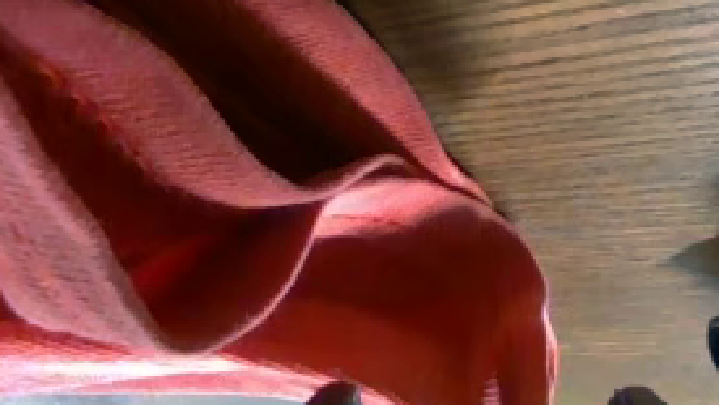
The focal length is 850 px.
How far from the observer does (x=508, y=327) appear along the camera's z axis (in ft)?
0.395

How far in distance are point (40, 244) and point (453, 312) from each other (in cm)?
6.6

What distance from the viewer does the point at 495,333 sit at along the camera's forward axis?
120 mm

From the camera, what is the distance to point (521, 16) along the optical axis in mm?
84

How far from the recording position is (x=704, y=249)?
0.127 metres

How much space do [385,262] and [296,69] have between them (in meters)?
0.042

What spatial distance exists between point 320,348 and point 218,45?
0.047 meters

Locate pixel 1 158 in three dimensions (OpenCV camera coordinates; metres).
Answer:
(-0.024, -0.003, 0.061)

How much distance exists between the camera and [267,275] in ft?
0.260

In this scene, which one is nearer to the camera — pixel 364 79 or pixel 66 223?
pixel 66 223

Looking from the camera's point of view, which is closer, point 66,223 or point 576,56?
point 66,223

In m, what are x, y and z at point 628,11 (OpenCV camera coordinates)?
(0.027, -0.019, 0.080)

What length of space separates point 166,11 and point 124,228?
0.061 ft

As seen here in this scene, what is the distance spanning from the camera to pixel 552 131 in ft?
0.336

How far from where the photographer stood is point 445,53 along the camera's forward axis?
9.1 centimetres

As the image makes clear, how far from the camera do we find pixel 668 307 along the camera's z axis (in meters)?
0.150

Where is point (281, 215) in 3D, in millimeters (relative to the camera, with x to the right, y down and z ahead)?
(-7, 1, 83)

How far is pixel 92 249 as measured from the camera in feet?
0.216
